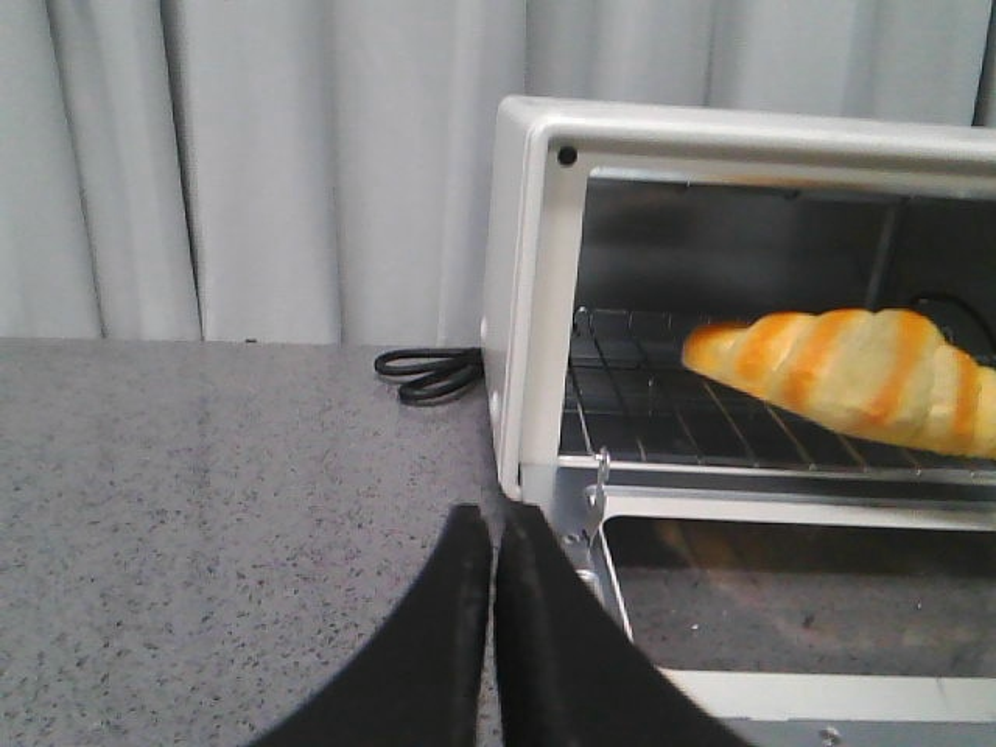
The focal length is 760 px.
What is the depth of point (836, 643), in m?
0.324
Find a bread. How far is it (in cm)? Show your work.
Location: (880, 377)
Edges: (834, 431), (855, 309)
Apparent size = sqrt((855 - 834)^2 + (431 - 309)^2) = 124 px
Physical size ≈ 5.8 cm
Distance from the camera = focal length * physical size / apparent size = 760 * 5.8 / 124 = 35.5 cm
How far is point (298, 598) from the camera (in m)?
0.335
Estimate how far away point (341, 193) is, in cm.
59.6
